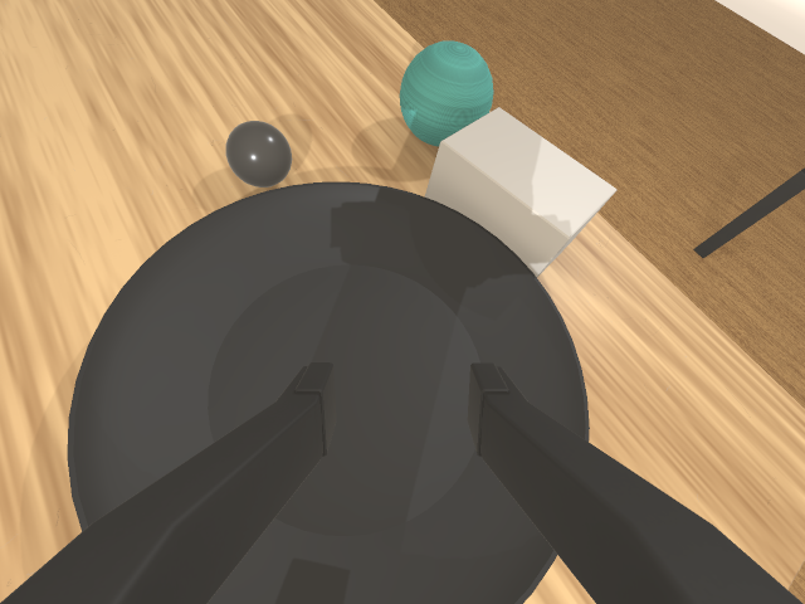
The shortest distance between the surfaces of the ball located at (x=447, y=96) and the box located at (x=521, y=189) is 1.0 centimetres.
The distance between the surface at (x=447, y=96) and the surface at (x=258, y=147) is 12.2 centimetres.
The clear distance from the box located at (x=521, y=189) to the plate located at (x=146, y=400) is 0.7 centimetres.
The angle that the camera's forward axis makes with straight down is 31°.
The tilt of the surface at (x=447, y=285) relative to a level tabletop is 27°.
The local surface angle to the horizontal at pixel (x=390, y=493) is 0°.
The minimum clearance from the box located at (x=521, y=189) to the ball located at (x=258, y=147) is 8.7 centimetres.
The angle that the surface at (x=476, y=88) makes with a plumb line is 40°.
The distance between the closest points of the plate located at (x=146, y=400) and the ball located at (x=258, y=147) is 2.2 centimetres.
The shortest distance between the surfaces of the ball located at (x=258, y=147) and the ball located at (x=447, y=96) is 8.5 centimetres.
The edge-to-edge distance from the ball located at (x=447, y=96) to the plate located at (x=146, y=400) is 6.4 centimetres.
